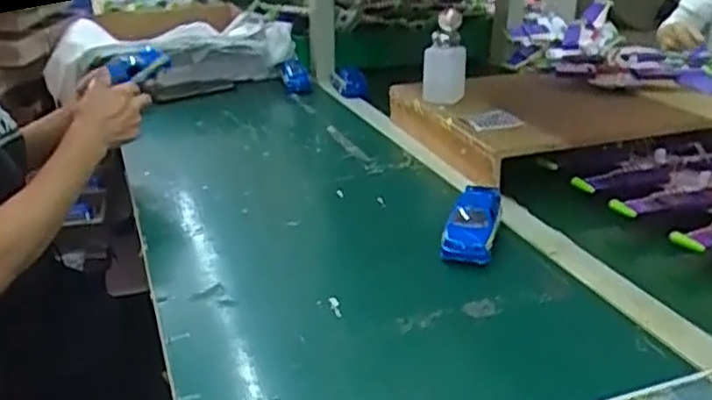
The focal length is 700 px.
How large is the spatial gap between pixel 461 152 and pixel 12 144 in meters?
0.562

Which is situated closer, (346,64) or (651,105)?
(651,105)

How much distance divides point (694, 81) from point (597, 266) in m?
0.560

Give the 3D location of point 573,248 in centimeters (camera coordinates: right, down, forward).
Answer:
(23.0, 5.2, 74.4)

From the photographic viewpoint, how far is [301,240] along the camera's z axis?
2.997 ft

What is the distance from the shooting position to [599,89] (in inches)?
44.28

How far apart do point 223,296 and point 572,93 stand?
712 mm

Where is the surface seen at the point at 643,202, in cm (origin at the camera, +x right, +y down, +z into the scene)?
(32.7, 0.2, 79.8)

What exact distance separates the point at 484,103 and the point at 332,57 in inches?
11.03

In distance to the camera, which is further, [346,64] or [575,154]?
[346,64]

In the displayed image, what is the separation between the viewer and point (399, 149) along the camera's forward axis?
102.0 cm

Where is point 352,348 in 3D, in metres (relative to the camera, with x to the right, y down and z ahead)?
(-0.003, 0.131, 0.619)

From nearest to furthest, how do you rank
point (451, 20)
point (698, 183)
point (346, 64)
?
1. point (698, 183)
2. point (451, 20)
3. point (346, 64)

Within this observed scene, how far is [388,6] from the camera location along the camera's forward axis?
1504 mm

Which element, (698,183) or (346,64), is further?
(346,64)

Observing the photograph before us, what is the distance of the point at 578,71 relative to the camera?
1125mm

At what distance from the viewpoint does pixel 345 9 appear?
1.369 metres

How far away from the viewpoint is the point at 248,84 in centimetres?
133.3

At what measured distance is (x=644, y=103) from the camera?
112.7 cm

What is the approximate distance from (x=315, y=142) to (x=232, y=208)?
16.2 cm

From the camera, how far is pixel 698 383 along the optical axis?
0.541 m

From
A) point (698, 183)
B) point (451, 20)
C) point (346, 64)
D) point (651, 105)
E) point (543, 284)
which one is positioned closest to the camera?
point (543, 284)

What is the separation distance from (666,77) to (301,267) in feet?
2.182
